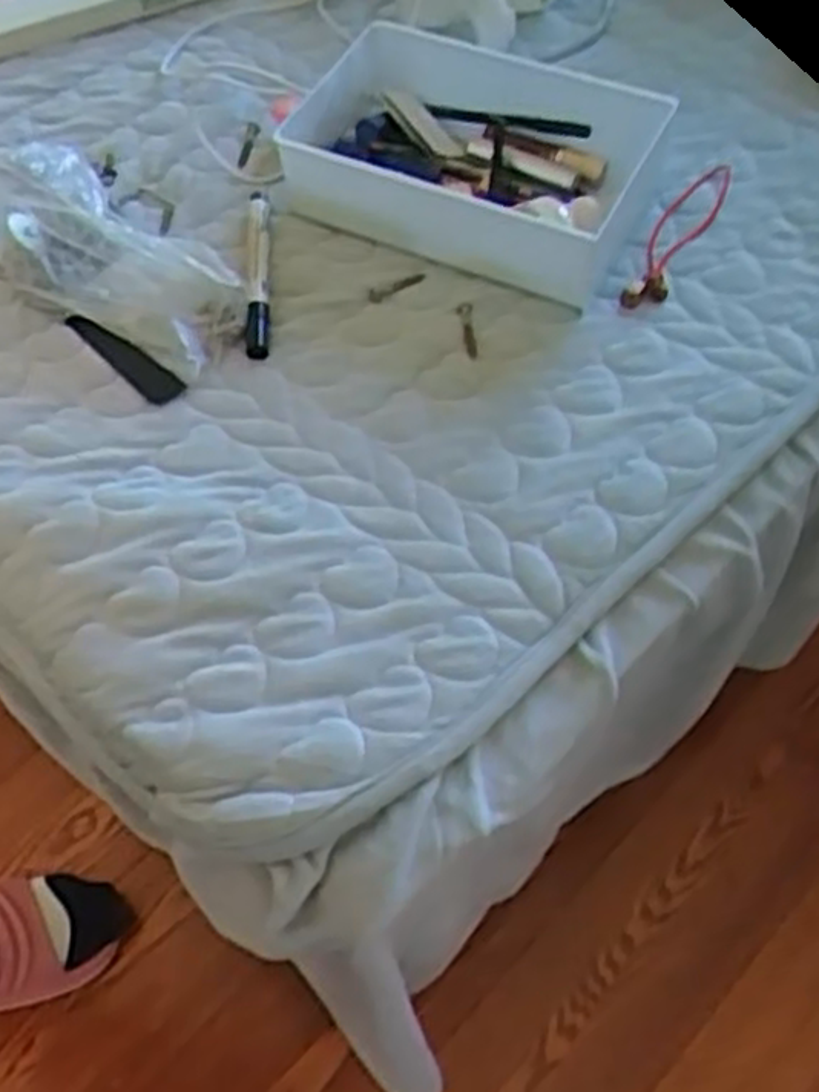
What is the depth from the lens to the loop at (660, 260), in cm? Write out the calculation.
Edges: (720, 164), (630, 309)
Physical size across the view ≈ 11.4 cm
Size in the image = √((720 - 630)² + (309 - 164)²) = 171 px
Focal length ≈ 1080 px
Depth = focal length · physical size / size in the image = 1080 · 11.4 / 171 = 72.0 cm
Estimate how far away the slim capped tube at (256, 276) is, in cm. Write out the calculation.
Edges: (260, 193), (257, 360)
Physical size across the view ≈ 10.8 cm
Size in the image = √((260 - 257)² + (360 - 193)²) = 167 px
Depth = focal length · physical size / size in the image = 1080 · 10.8 / 167 = 69.8 cm
